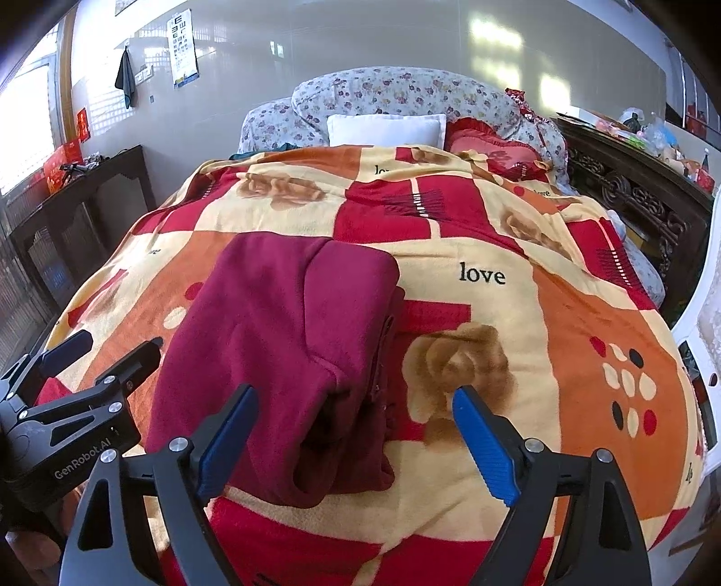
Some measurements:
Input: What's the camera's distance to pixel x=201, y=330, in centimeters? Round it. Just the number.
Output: 20
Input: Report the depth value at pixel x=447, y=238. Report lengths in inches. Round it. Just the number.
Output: 13
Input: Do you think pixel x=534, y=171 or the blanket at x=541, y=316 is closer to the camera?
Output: blanket at x=541, y=316
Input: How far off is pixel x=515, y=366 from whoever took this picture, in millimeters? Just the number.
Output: 226
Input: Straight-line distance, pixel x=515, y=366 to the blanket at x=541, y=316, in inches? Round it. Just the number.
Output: 3
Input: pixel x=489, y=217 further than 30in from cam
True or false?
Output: false
